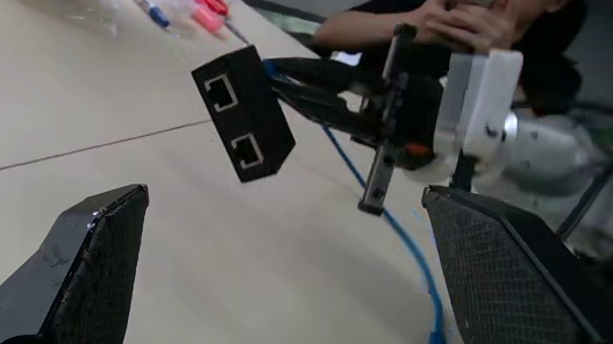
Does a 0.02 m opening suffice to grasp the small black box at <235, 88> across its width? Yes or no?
No.
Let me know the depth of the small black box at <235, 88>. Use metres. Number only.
0.238
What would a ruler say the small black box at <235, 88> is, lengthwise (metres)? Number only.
0.068
